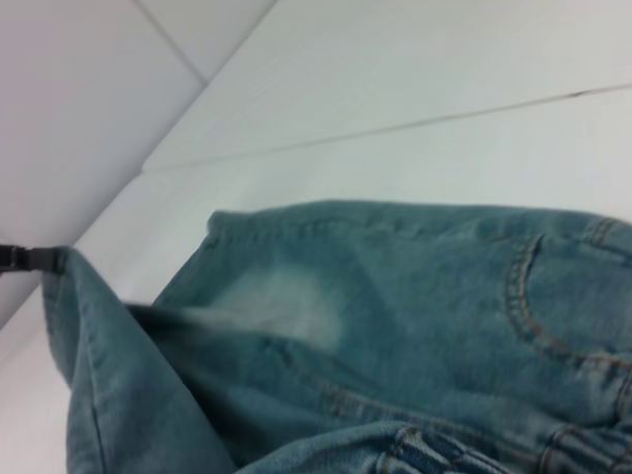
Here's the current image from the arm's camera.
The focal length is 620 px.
(1) What's the distance to the point at (174, 91) from the camera position in m? Leave out the unit.
Solution: 1.034
(2) What's the distance to the point at (241, 7) from the camera position in m? Leave out the unit.
Solution: 1.102
(3) What's the distance to the point at (31, 128) from the camera position in m? Leave out the unit.
Solution: 0.889
(4) What's the distance to the point at (401, 230) from the camera position in m? Leave out the unit.
Solution: 0.449
(5) What's the distance to the point at (118, 265) from the camera position in m? Leave out the unit.
Solution: 0.782
(6) What's the distance to the point at (511, 131) from the camera position in m? Leave out the unit.
Solution: 0.455
(7) What's the depth of the point at (353, 394) in this frame in m? Leave out the unit.
Solution: 0.363
